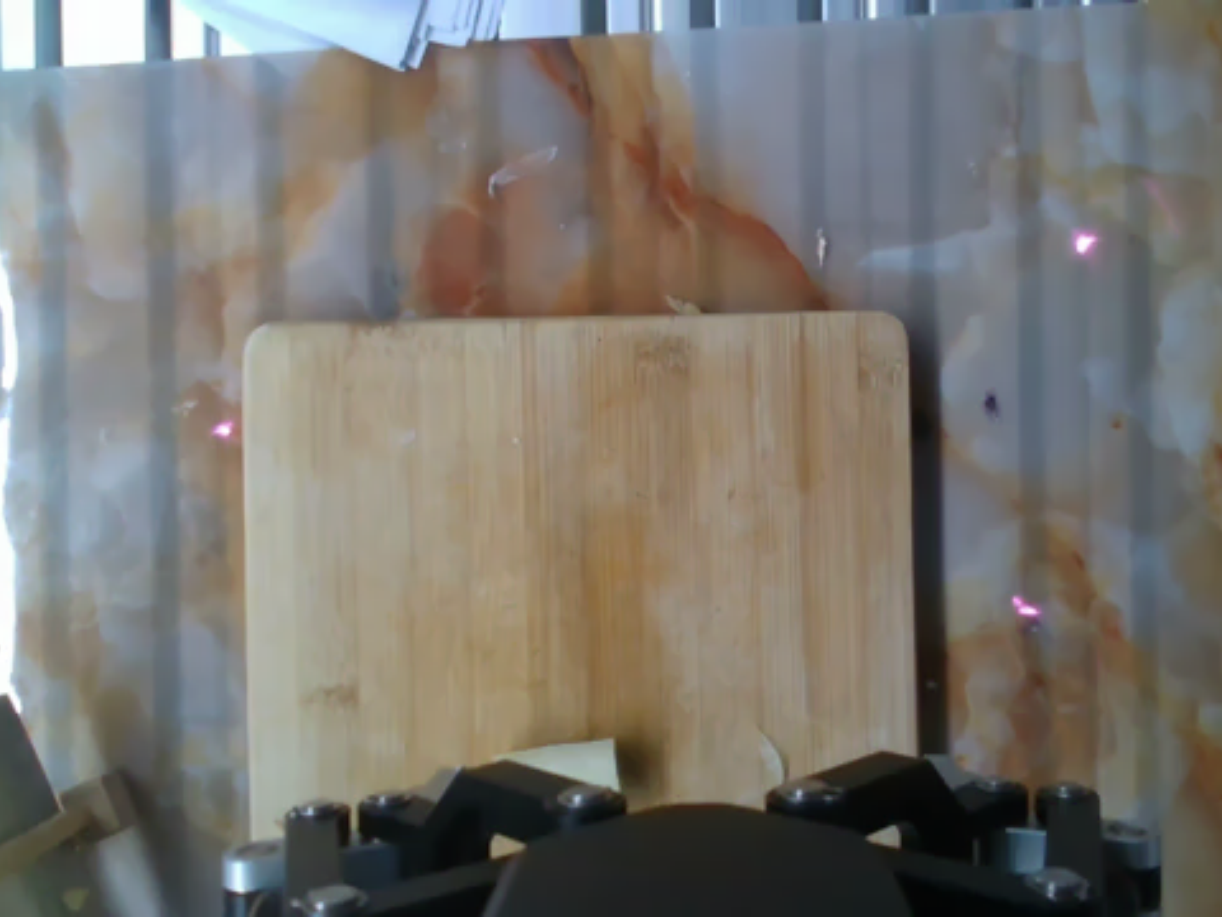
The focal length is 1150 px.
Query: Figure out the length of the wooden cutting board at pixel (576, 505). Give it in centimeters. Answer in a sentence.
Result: The longest side of the wooden cutting board at pixel (576, 505) is approximately 23.3 centimeters.
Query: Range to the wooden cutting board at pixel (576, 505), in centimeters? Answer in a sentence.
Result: Measured from the camera, the wooden cutting board at pixel (576, 505) is 40.7 centimeters away.
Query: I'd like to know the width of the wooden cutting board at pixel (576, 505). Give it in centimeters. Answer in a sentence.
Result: The estimated width of the wooden cutting board at pixel (576, 505) is 14.9 centimeters.
